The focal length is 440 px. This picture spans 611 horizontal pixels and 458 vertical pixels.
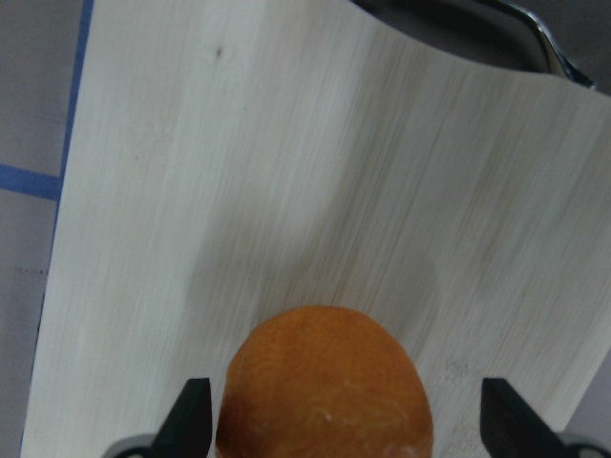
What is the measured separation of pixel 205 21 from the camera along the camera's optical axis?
151 mm

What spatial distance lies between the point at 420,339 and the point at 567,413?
87 mm

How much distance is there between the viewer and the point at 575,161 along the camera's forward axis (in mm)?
173

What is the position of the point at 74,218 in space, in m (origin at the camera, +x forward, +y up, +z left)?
(0.167, 0.004, 0.088)

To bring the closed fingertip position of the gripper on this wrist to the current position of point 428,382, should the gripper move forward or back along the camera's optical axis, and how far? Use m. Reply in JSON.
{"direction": "forward", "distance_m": 0.038}

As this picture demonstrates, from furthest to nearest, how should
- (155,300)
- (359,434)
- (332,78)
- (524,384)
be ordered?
(524,384), (155,300), (332,78), (359,434)

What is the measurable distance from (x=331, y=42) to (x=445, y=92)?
0.148ft

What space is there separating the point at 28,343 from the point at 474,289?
7.67 inches

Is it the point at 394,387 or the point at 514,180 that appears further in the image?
the point at 514,180

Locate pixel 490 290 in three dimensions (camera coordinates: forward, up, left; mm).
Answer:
(186, -25, -77)

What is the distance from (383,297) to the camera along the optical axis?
7.24 inches

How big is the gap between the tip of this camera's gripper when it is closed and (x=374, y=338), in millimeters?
26

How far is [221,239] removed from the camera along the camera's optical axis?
0.566 ft

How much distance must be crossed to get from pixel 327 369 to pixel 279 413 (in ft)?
0.06

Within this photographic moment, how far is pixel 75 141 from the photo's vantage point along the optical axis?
16.0 centimetres

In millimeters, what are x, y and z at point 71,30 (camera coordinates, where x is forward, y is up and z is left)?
(158, 72, 85)

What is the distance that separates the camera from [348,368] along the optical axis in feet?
0.43

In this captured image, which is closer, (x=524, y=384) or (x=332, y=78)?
(x=332, y=78)

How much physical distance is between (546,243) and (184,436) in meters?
0.15

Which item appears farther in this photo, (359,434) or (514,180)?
(514,180)

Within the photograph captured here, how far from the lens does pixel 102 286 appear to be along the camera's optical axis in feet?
0.58

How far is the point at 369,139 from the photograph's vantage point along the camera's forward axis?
0.17 m

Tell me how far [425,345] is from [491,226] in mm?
58

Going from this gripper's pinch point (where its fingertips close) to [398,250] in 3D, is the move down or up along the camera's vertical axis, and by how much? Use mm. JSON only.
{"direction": "up", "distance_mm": 50}

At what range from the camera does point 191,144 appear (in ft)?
0.53

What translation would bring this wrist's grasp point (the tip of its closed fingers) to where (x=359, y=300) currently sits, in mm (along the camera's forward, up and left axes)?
(23, 29, -9)

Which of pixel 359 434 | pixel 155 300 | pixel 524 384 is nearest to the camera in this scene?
pixel 359 434
